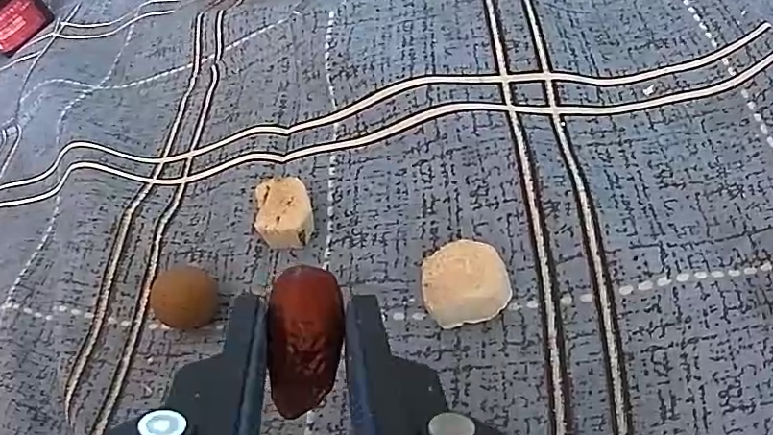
The white chunk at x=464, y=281 lies, in relation to the dark jar, on the right side of it in the image.
Along the camera's depth axis, the dark jar relative to the white chunk is farther.
In image terms, the vertical direction the dark jar must move to reach the white chunk is down.
